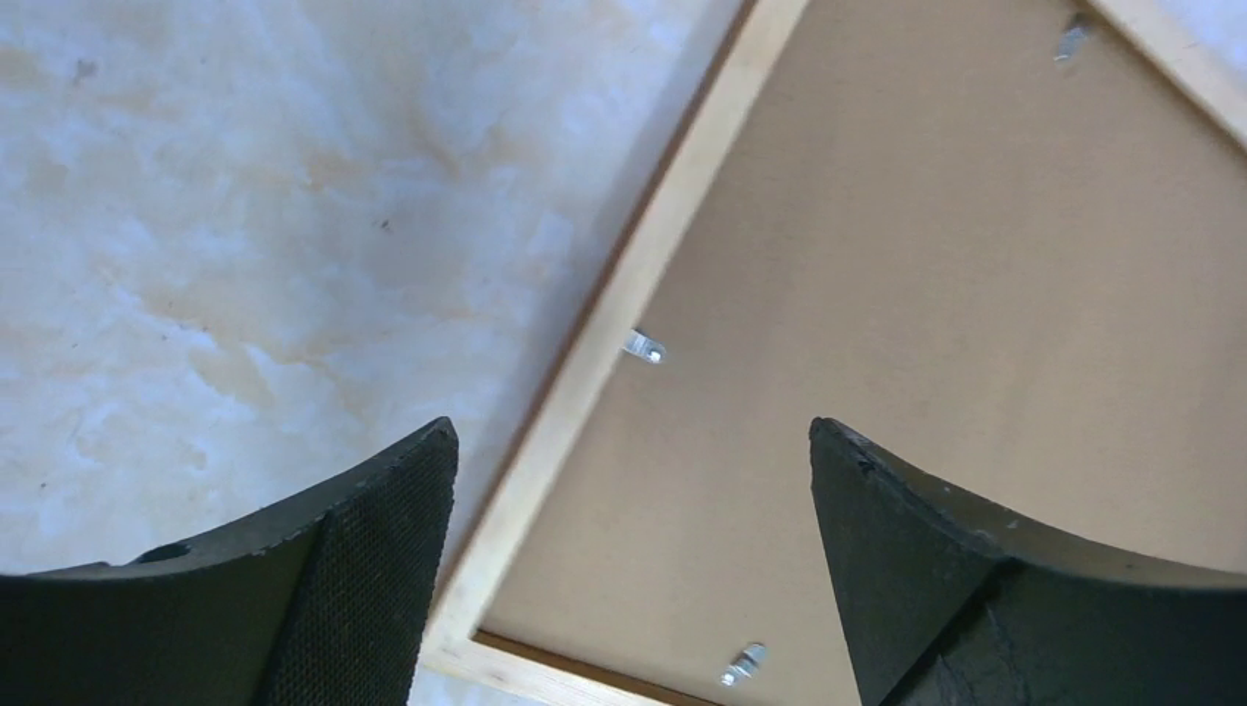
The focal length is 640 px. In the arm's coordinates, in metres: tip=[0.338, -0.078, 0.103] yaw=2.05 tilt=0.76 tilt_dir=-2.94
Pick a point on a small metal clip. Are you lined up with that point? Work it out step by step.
Small metal clip: at (643, 346)
Spot straight below the gripper: (574, 372)
Offset right in the picture ~ 0.026 m
Offset up in the picture ~ 0.009 m
Picture right, in the arm's axes = (cos(yaw), sin(yaw)) = (cos(2.05), sin(2.05)) = (-0.461, 0.887)
Picture up, in the arm's axes = (-sin(yaw), cos(yaw)) = (-0.887, -0.461)
Move = offset right * picture right + offset up * picture up = 0.026 * (-0.461, 0.887) + 0.009 * (-0.887, -0.461) = (-0.020, 0.019) m
New position = tip + move = (0.338, -0.078) + (-0.020, 0.019) = (0.318, -0.059) m
Length of the move = sqrt((-0.020)**2 + 0.019**2) = 0.028 m
Lined up (within 0.02 m)? 0.028 >= 0.02, so no
